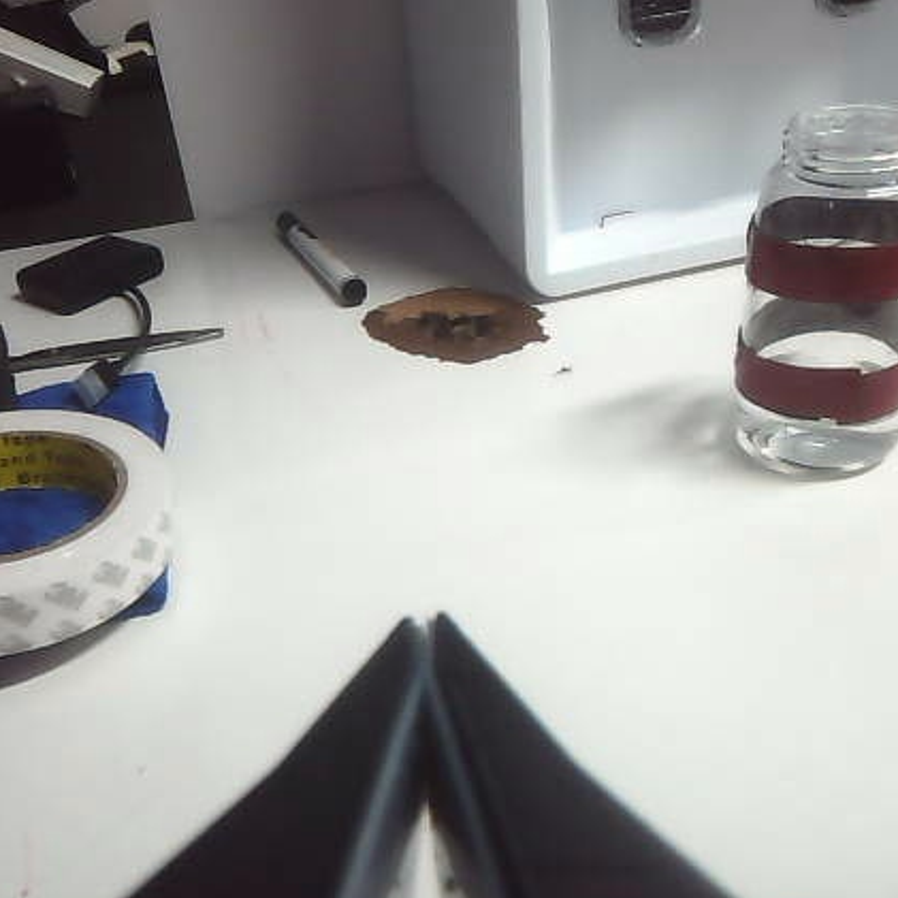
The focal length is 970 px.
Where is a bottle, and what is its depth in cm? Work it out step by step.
Position in the image: (845, 235)
Edge pixels: (819, 473), (859, 104)
Size in the image = sqrt((859 - 819)^2 + (473 - 104)^2) = 371 px
Physical size ≈ 13.6 cm
Distance = focal length * physical size / size in the image = 970 * 13.6 / 371 = 35.6 cm
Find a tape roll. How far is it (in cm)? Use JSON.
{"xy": [22, 602], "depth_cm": 30.4}
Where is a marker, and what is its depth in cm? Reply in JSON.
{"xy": [348, 286], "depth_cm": 55.9}
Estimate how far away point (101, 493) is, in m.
0.369
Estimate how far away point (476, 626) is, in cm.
33.4
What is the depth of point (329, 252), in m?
0.604
